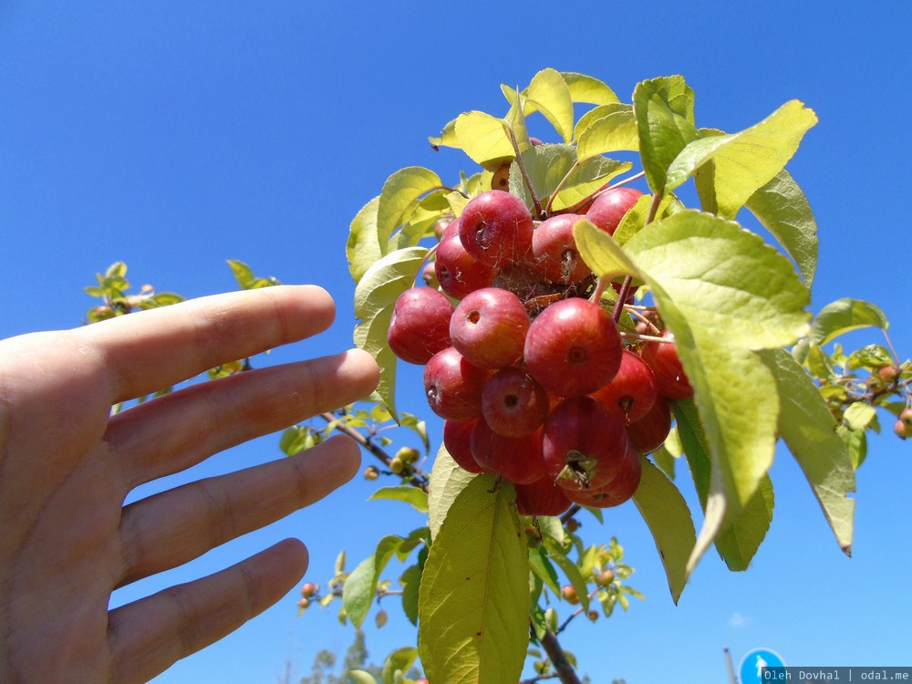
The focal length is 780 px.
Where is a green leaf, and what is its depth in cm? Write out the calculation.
Position in the image: (709, 277)
Endpoints: (575, 224), (807, 317)
Size in the image = √((807 - 575)² + (317 - 224)²) = 250 px
Real size ≈ 6.3 cm
Distance = focal length · real size / size in the image = 780 · 6.3 / 250 = 19.7 cm
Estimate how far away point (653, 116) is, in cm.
23.5
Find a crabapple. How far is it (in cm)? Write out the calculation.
Position in the image: (573, 347)
Endpoints: (545, 388), (600, 306)
Size in the image = √((600 - 545)² + (388 - 306)²) = 99 px
Real size ≈ 2.8 cm
Distance = focal length · real size / size in the image = 780 · 2.8 / 99 = 22.1 cm
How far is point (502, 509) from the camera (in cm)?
27.1
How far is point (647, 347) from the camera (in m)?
0.252
